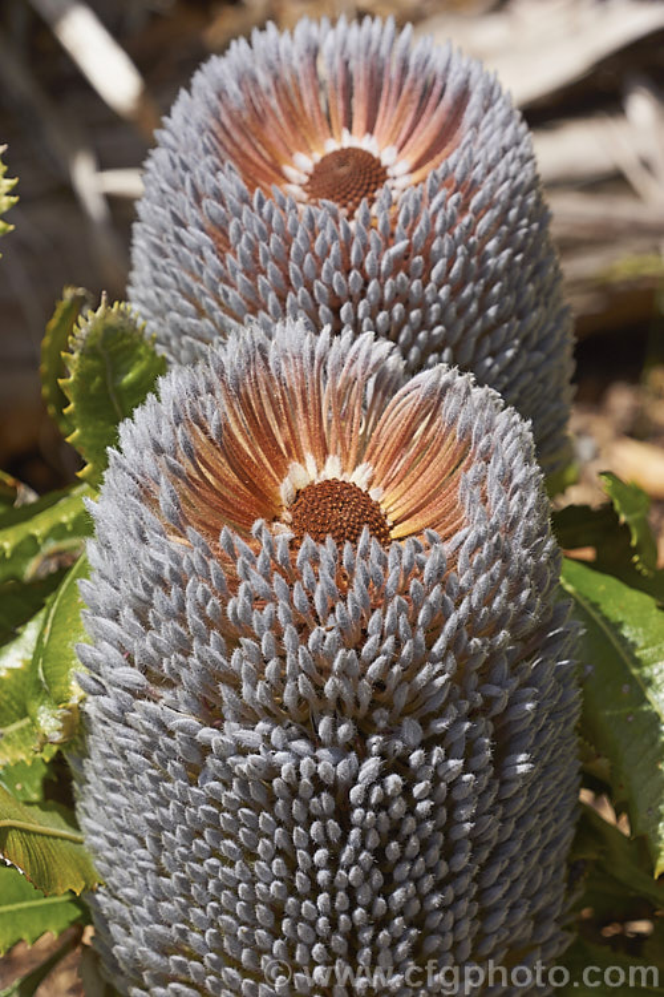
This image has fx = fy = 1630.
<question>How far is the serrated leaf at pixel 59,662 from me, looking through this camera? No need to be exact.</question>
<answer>32 centimeters</answer>
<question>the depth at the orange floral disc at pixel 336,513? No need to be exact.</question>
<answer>29 centimeters</answer>
